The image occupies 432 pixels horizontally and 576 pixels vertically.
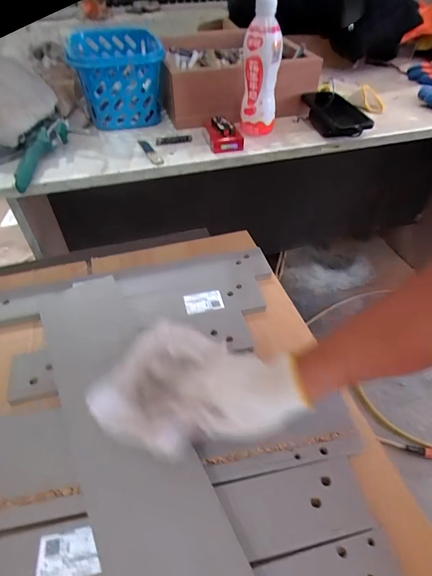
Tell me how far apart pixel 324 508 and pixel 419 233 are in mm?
1377

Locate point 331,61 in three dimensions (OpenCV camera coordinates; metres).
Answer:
(0.302, -0.591, 0.911)

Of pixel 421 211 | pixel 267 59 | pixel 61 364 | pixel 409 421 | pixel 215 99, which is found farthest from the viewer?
pixel 421 211

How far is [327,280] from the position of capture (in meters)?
1.574

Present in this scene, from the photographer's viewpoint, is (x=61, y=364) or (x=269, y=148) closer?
(x=61, y=364)

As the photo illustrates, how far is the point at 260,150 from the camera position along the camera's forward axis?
2.060 feet

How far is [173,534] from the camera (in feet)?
1.210

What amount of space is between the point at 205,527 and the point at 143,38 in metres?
0.891

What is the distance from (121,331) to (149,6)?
2022 millimetres

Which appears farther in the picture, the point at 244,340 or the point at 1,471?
the point at 244,340

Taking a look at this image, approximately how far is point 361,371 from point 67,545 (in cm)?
34.2

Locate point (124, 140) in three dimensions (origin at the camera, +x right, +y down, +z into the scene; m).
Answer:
(-0.168, -0.271, 0.643)

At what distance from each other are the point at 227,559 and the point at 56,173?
0.577 metres

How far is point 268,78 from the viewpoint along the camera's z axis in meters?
0.614

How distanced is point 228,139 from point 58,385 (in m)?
0.471

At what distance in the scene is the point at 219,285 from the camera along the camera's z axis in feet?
1.918

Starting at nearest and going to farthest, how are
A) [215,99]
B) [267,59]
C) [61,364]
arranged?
[61,364] → [267,59] → [215,99]

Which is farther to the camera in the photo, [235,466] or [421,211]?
[421,211]

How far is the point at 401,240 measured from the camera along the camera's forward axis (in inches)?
58.25

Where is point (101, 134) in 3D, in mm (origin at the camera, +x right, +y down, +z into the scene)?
(-218, -292, 662)

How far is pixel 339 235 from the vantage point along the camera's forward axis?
1.326 meters

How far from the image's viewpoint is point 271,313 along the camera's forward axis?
55.7cm

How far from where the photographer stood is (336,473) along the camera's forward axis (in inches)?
15.31
